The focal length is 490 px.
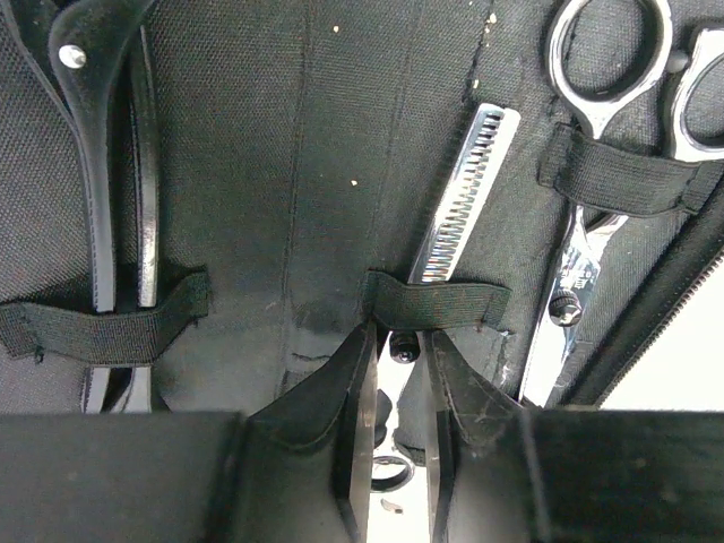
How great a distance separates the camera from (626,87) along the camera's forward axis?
0.099 metres

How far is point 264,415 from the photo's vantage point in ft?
0.265

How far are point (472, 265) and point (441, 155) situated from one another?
0.032 m

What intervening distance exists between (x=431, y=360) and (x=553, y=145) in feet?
0.190

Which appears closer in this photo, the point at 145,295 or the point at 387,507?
the point at 145,295

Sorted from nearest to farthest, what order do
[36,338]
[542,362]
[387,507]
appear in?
[36,338], [542,362], [387,507]

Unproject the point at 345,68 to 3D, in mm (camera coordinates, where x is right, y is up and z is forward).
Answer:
(-3, 42, 102)

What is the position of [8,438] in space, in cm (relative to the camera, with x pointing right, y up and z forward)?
(-2.4, -1.1, 3.5)

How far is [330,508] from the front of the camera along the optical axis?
0.061 metres

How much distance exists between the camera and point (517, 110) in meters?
0.106

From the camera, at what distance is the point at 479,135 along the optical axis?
10.7cm

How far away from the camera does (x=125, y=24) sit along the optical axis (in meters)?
0.085

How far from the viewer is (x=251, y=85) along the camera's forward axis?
0.098 meters

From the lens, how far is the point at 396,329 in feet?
0.442

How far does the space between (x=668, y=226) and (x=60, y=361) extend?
0.159m

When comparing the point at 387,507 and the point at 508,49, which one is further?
the point at 387,507

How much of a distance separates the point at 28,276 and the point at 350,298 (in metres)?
0.073
